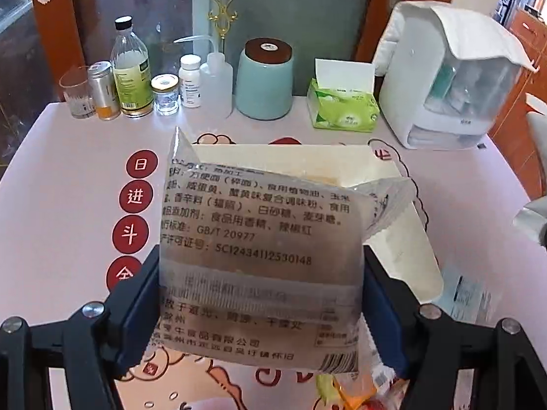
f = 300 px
For the teal canister at (264,85), the width is 0.102 meters.
The depth of the tissue box at (337,109) is 0.548 meters.
Relative to the camera, the teal canister at (264,85) sits at a depth of 0.526 meters.
The span of the teal canister at (264,85) along its longest direction is 0.157 meters.
